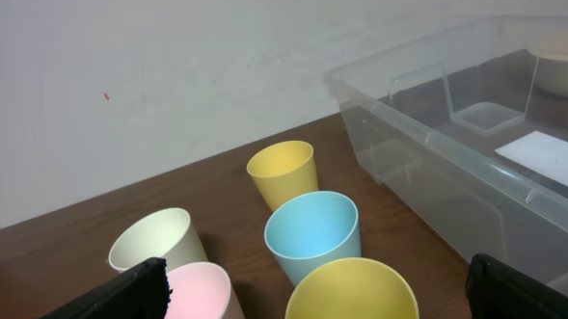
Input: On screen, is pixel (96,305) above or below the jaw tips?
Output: In the camera image, pixel (96,305) is below the jaw tips.
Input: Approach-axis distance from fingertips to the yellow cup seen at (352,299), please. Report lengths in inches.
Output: 3.4 inches ahead.
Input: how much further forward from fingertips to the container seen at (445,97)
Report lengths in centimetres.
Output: Around 38.2 centimetres to go.
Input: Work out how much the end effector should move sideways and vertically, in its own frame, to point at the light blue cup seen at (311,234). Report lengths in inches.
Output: Go 0.1 inches right and 5.1 inches down.
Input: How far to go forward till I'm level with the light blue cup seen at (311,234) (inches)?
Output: About 6.9 inches along the axis.
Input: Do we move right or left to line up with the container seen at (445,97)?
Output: Right, that's it.
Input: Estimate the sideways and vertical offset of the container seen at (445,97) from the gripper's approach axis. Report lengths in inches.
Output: Move the gripper 7.7 inches right and 1.8 inches down.
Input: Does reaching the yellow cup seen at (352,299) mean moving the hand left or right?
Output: Right.
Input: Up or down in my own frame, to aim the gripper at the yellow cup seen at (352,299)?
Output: Go down.
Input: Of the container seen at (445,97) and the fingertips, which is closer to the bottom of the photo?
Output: The fingertips are closer to the bottom edge than the container seen at (445,97).
